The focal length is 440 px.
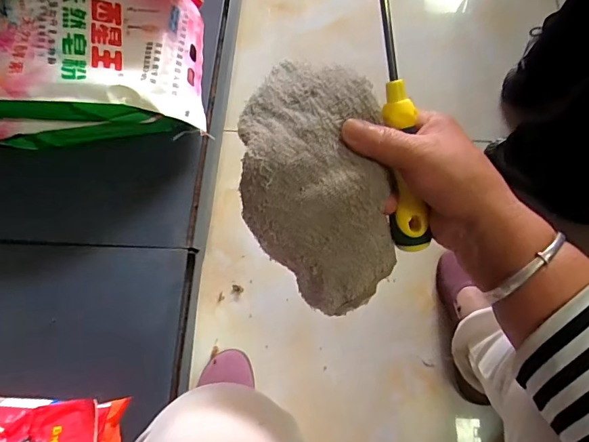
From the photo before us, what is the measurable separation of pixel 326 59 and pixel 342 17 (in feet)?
0.379

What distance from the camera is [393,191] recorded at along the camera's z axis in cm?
29.4

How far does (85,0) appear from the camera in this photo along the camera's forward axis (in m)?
0.622

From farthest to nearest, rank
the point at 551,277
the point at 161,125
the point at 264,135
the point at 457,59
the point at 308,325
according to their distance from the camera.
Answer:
the point at 457,59 → the point at 308,325 → the point at 161,125 → the point at 264,135 → the point at 551,277

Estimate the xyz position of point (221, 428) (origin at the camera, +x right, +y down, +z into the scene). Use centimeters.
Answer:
(-4.4, 12.3, 26.3)

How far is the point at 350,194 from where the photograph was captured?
0.271 m

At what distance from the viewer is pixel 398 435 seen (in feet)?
2.166

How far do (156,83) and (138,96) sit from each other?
33mm

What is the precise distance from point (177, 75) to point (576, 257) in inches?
21.70

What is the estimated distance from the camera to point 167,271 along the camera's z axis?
23.59 inches

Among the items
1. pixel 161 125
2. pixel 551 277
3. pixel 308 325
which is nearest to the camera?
pixel 551 277

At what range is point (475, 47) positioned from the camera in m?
0.971

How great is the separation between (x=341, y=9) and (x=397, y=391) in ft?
2.415

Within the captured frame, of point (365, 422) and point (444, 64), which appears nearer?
point (365, 422)

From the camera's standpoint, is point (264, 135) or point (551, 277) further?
point (264, 135)

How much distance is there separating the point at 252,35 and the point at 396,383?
0.733m

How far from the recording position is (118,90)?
58.2 cm

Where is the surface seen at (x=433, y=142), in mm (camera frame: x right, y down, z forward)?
(84, -47, 266)

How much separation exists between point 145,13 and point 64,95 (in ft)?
0.554

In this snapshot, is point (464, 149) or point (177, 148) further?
point (177, 148)

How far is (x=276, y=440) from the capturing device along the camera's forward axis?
0.889 ft

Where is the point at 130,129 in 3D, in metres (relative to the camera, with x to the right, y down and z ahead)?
(-0.235, -0.130, 0.630)

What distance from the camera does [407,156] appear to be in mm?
265
